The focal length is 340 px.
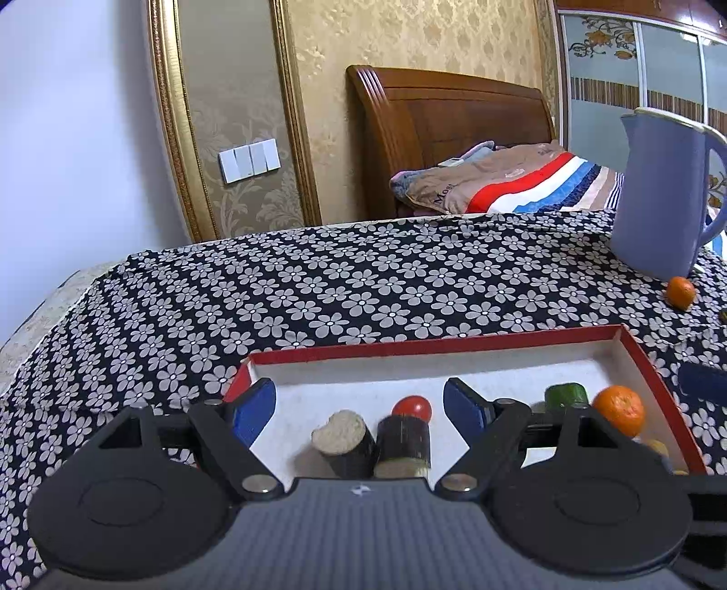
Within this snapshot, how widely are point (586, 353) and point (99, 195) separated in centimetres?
103.8

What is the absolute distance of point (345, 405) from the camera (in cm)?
24.7

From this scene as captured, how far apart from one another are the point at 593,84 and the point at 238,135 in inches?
133.14

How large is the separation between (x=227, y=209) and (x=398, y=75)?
816mm

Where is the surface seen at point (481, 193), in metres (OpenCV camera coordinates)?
(0.362, -0.324, 0.933)

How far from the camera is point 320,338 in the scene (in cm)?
32.6

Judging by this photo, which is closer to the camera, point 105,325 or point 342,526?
point 342,526

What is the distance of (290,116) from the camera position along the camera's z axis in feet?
2.910

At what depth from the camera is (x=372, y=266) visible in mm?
434

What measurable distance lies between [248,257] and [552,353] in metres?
0.430

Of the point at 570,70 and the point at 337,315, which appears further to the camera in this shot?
the point at 570,70

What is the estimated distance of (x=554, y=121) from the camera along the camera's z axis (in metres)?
2.221

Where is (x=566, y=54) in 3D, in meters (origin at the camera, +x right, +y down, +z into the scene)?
(2.049, -2.462, 2.211)

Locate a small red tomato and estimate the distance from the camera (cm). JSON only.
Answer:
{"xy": [411, 407], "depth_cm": 21.3}

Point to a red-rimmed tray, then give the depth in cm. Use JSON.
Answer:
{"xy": [436, 347], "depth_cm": 24.8}

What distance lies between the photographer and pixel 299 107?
0.885 meters

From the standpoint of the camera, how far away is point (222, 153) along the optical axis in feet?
2.621

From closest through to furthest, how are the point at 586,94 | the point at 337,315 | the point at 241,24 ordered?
the point at 337,315
the point at 241,24
the point at 586,94

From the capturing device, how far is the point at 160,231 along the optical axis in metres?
0.842
